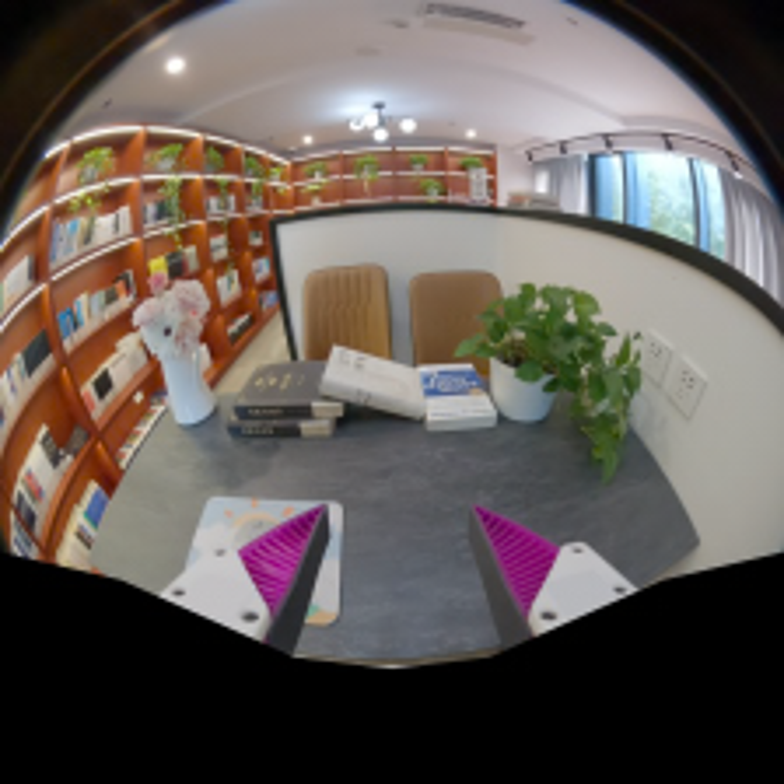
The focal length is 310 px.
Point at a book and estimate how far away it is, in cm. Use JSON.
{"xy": [351, 376], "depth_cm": 59.7}
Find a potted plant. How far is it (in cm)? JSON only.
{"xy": [544, 341], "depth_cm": 41.0}
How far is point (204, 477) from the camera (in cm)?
49.3
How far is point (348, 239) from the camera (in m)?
1.364
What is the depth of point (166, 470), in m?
0.500
